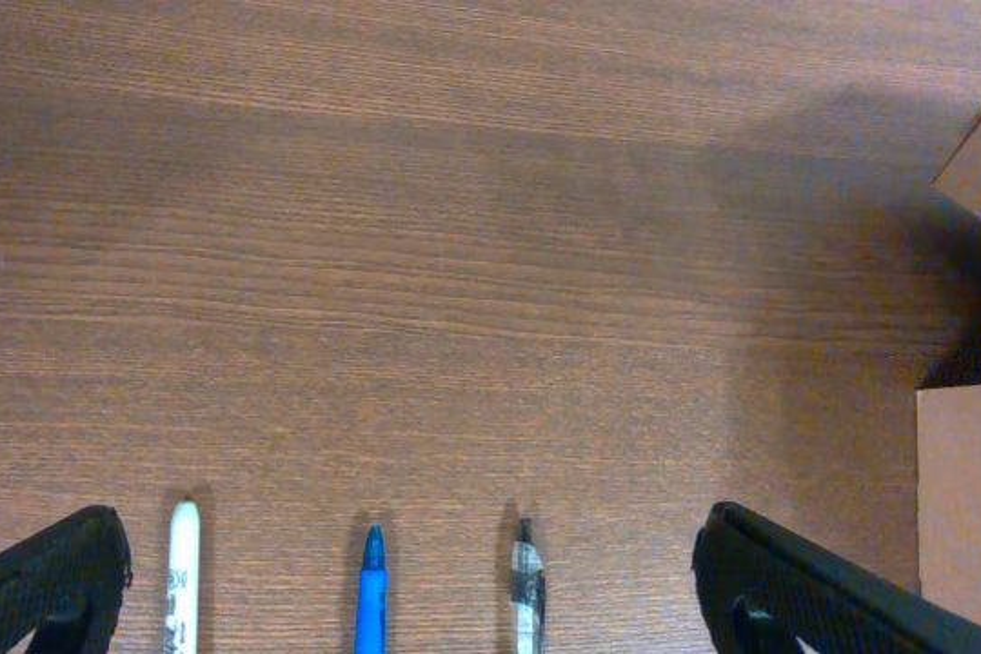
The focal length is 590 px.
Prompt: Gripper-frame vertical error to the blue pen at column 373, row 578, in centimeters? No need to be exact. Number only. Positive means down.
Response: 12

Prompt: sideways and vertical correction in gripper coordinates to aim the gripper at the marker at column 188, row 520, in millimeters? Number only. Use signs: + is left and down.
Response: (92, 98)

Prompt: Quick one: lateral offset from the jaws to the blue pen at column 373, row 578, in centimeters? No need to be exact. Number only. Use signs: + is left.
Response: 2

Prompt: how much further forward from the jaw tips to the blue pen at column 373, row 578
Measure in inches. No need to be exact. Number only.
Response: 4

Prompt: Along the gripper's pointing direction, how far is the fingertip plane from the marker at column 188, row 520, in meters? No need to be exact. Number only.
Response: 0.10

